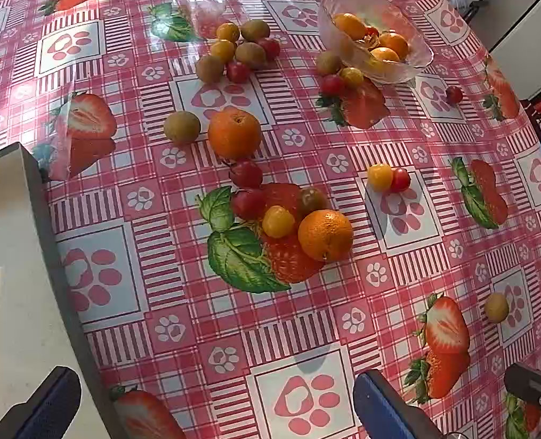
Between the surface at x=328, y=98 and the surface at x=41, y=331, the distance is 12.0 in.
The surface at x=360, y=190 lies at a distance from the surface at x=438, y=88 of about 8.6 in.
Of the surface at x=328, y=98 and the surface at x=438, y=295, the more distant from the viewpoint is the surface at x=328, y=98.
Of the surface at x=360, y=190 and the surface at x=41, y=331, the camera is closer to the surface at x=41, y=331.
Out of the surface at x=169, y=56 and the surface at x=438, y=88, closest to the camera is the surface at x=169, y=56.
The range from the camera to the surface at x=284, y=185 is 9.9 in.
